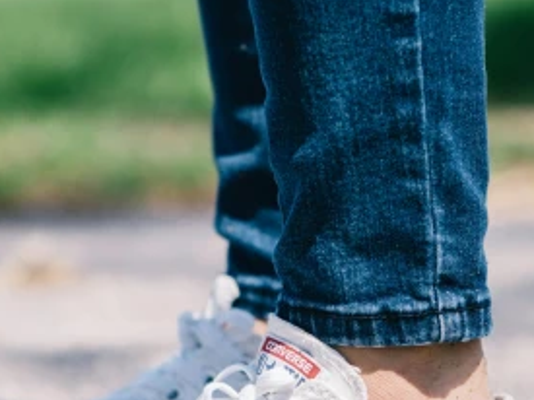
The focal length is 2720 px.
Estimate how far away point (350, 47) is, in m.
1.172
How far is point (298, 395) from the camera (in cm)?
120.3
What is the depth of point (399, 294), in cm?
118.6
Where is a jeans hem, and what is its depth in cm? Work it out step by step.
Position in the image: (393, 325)
Edge pixels: (280, 317), (492, 325)
Apparent size = sqrt((492 - 280)^2 + (325 - 317)^2) = 212 px
True size ≈ 9.3 cm
Distance = focal length * true size / apparent size = 2720 * 9.3 / 212 = 119.3 cm
